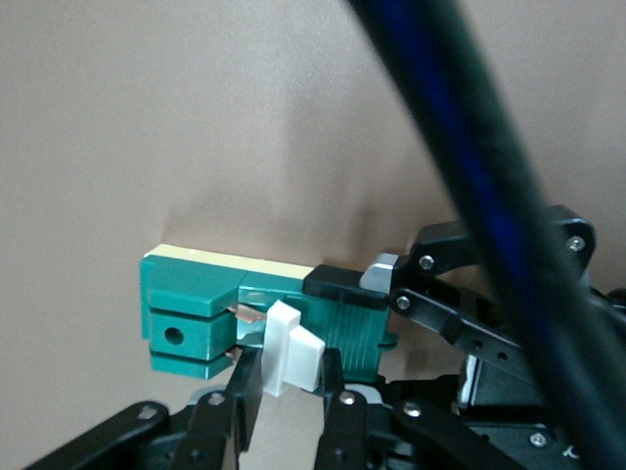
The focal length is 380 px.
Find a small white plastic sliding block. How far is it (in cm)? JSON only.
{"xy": [291, 350], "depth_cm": 15.4}
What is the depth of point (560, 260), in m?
0.122
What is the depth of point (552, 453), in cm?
13.7
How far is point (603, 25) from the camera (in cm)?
14.6
